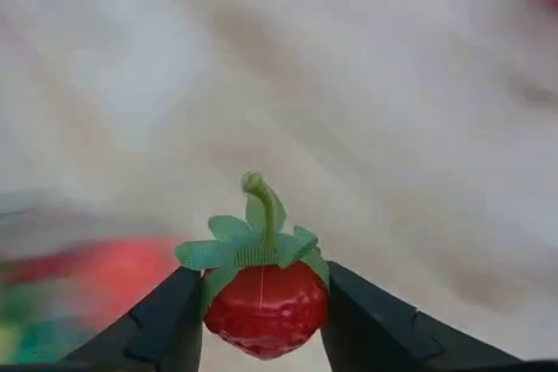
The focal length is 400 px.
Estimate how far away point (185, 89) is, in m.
0.254
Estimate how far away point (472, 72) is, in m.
0.185
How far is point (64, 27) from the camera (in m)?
0.303
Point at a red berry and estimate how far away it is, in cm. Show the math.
Pixel: (266, 315)
Edges: (235, 344), (310, 269)
Apparent size = sqrt((310 - 235)^2 + (344 - 269)^2) = 106 px
Physical size: about 2.4 cm
Distance = focal length * physical size / apparent size = 400 * 2.4 / 106 = 9.1 cm
